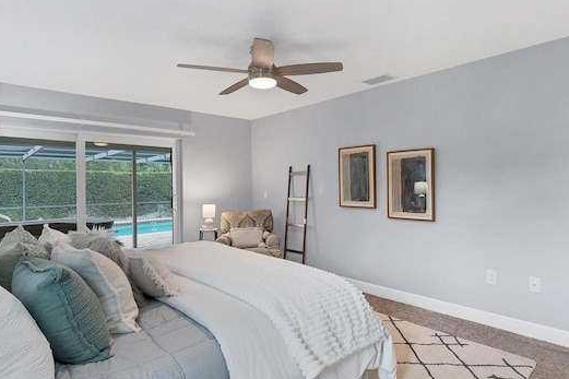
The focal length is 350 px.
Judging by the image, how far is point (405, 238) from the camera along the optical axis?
370cm

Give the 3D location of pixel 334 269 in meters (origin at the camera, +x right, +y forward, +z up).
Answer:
(0.65, 4.50, -1.03)

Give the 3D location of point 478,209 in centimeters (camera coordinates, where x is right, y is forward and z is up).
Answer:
(179, 311, -18)

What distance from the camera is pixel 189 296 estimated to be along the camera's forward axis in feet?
6.41

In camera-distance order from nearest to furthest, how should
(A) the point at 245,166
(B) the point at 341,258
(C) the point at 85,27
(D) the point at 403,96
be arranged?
(C) the point at 85,27, (D) the point at 403,96, (B) the point at 341,258, (A) the point at 245,166

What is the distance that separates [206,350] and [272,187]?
13.2 ft

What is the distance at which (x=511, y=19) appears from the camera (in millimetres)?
2323

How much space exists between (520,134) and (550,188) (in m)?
0.50

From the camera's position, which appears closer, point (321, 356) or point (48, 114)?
point (321, 356)

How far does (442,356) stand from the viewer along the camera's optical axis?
252cm

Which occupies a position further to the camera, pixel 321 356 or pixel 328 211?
pixel 328 211

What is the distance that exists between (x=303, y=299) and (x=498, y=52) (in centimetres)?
270

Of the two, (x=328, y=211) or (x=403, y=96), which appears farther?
(x=328, y=211)

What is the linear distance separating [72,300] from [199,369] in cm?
54

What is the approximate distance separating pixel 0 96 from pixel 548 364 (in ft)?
18.1

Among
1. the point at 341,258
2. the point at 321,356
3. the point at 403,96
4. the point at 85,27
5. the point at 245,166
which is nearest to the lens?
the point at 321,356

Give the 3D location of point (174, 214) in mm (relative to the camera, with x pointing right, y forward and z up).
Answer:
(-1573, 5181, -359)

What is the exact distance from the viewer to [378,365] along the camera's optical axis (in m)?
2.02

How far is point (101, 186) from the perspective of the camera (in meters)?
4.64

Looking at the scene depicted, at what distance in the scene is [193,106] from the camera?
16.1 feet

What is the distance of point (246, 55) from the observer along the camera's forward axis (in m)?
3.02

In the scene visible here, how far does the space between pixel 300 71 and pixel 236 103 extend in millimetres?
2301

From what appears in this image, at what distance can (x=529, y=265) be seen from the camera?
2.81 meters
